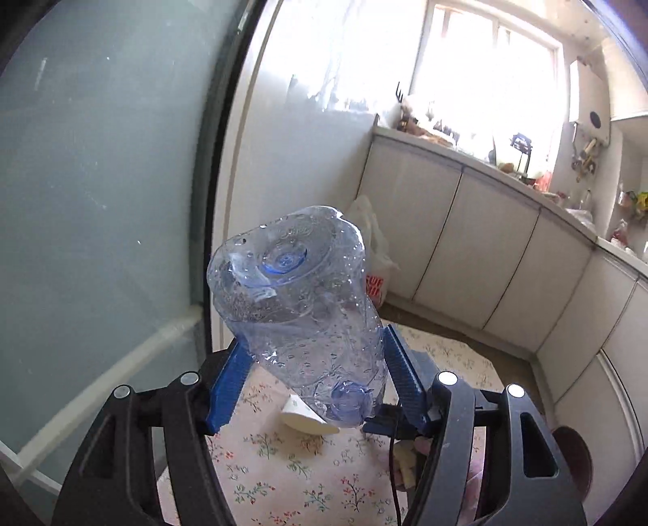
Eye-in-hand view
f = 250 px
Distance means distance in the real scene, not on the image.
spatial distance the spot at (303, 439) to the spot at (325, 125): 67.6 centimeters.
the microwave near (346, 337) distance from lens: No microwave in view.
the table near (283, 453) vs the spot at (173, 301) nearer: The spot at (173, 301).
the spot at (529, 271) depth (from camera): 82.6 centimeters.
